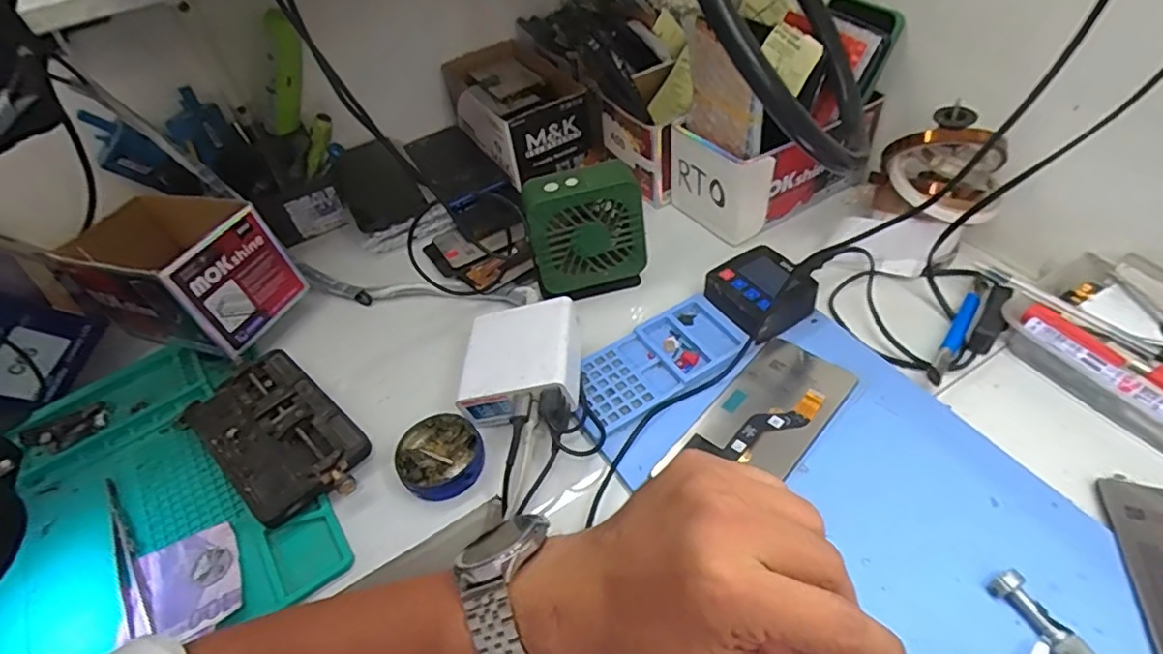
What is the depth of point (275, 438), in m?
0.450
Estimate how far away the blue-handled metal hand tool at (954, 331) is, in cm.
47.1
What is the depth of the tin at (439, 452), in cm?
44.3
